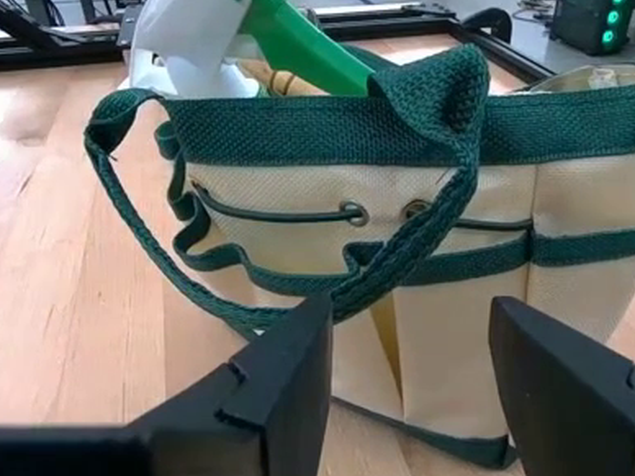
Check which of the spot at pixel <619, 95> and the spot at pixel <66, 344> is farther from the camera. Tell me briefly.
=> Probably the spot at pixel <66, 344>.
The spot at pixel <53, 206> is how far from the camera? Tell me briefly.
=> That's 39.4 cm.
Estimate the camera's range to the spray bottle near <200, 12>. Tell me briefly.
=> Roughly 16.4 cm.
